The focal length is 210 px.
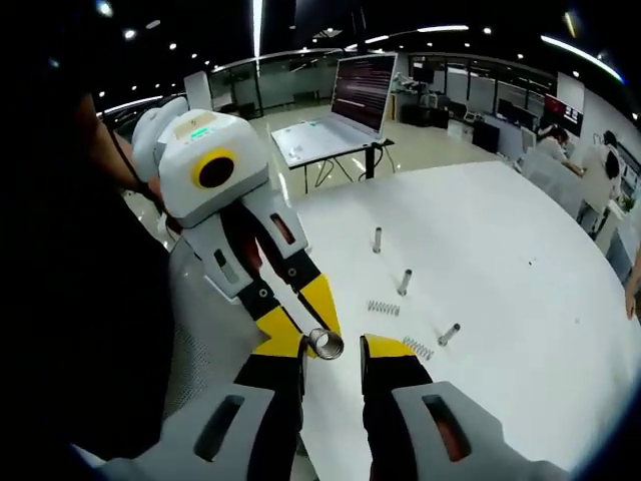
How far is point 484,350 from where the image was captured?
0.793 feet

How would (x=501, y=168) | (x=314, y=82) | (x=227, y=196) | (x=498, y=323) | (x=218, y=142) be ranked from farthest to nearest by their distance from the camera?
1. (x=314, y=82)
2. (x=501, y=168)
3. (x=498, y=323)
4. (x=227, y=196)
5. (x=218, y=142)

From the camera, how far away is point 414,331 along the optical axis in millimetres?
292

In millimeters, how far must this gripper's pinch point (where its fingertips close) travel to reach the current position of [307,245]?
69

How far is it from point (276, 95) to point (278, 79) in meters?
0.491

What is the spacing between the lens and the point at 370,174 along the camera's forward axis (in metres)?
0.773

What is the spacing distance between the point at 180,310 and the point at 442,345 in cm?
36.9

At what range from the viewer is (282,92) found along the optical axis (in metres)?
4.572

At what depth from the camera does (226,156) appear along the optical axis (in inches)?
3.87

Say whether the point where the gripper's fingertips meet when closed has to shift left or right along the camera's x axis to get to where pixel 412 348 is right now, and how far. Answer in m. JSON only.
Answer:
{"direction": "right", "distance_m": 0.120}

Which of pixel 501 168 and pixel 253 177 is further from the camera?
pixel 501 168

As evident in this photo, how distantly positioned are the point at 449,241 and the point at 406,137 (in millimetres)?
3755

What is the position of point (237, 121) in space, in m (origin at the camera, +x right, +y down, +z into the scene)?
(-0.050, -0.067, 0.094)

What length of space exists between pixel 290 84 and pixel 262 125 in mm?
1566

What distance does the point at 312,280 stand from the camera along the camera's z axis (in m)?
0.142

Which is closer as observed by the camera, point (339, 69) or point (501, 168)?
point (339, 69)

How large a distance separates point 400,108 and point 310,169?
3179 millimetres

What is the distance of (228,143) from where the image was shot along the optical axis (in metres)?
0.094

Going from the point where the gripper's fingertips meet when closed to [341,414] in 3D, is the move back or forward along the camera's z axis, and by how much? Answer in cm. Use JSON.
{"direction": "forward", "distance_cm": 8.9}

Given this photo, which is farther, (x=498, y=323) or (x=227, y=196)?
(x=498, y=323)

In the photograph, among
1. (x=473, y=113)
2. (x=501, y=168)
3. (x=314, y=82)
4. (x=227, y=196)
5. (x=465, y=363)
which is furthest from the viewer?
(x=314, y=82)

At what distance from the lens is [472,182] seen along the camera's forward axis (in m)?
0.609

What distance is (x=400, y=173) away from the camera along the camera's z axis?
0.658 metres

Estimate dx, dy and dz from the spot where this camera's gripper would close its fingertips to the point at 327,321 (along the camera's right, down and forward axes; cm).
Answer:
(-0.5, -1.0, 1.3)

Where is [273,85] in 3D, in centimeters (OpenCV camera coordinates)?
(-148.5, -432.0, 441.0)

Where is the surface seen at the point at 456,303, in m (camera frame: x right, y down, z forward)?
(0.224, 0.102, 0.314)

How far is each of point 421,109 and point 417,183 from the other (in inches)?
182.97
